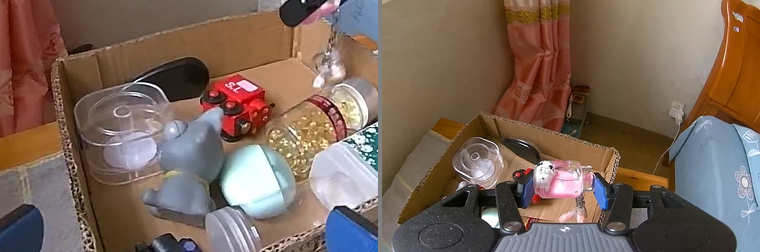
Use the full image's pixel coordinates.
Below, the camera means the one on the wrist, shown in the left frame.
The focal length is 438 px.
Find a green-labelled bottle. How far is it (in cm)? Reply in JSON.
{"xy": [371, 164], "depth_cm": 25.9}
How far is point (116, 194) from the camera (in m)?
0.31
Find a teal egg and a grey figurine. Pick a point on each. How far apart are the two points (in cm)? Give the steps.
Teal egg: at (256, 181), depth: about 28.2 cm
Grey figurine: at (190, 175), depth: about 26.9 cm
Difference across the image: about 4.5 cm
Depth difference = 28.2 - 26.9 = 1.3 cm
Distance = sqrt(difference across the image^2 + depth difference^2) = sqrt(4.5^2 + 1.3^2) = 4.7 cm
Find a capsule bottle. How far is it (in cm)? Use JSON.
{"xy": [318, 123], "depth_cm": 29.3}
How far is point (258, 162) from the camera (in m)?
0.29
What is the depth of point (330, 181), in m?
0.27
